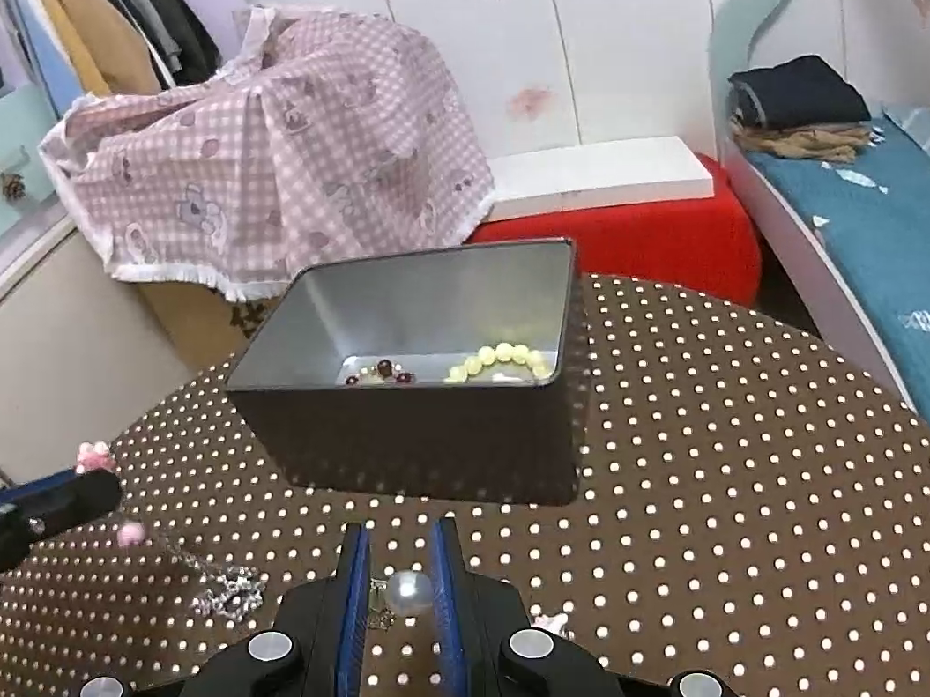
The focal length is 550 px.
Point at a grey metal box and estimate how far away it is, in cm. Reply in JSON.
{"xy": [406, 435], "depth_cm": 21.0}
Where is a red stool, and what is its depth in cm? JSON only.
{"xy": [618, 237], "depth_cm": 108.1}
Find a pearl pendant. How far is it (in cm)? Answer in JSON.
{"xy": [411, 591], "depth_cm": 12.6}
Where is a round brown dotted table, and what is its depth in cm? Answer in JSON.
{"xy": [759, 532], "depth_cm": 17.3}
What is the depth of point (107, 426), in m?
0.90
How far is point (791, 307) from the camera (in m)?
1.14
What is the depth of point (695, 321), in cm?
26.0
